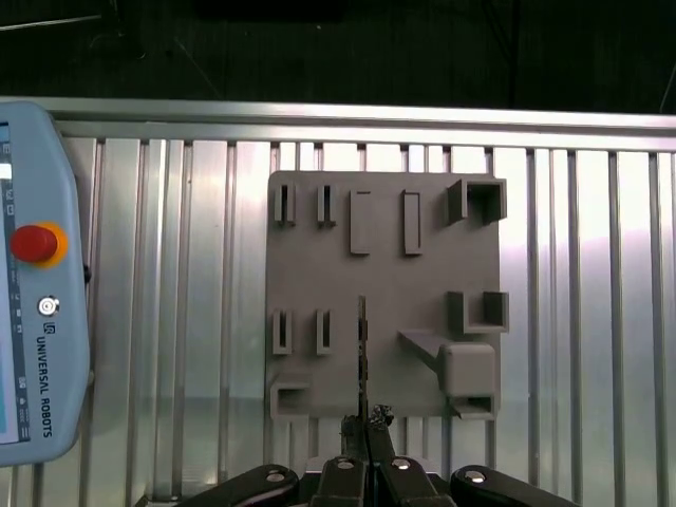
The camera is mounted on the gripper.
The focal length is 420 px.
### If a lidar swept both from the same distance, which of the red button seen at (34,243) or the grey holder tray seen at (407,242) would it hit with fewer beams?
the red button

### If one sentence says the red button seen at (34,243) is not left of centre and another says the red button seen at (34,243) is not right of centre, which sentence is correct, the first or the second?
the second

